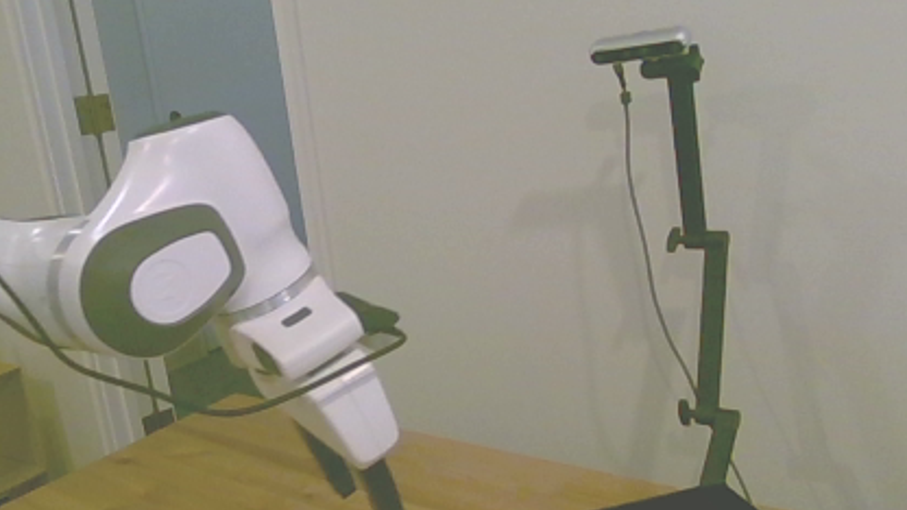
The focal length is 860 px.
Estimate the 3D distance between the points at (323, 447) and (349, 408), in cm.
16.4
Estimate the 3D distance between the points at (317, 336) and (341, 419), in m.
0.06
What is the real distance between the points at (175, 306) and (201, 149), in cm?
10.5
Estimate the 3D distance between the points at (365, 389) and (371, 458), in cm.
4.9
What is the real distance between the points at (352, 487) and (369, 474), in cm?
11.9
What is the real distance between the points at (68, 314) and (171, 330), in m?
0.07
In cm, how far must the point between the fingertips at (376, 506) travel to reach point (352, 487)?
4.0
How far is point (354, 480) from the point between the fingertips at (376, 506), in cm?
4.1
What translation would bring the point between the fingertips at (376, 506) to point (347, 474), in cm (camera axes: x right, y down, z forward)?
-2.4, -2.1, 2.9
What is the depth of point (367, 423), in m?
0.58
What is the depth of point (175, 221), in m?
0.53
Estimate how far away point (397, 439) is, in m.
0.59
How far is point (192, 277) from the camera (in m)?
0.53
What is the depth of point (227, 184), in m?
0.56
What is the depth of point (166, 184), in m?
0.55
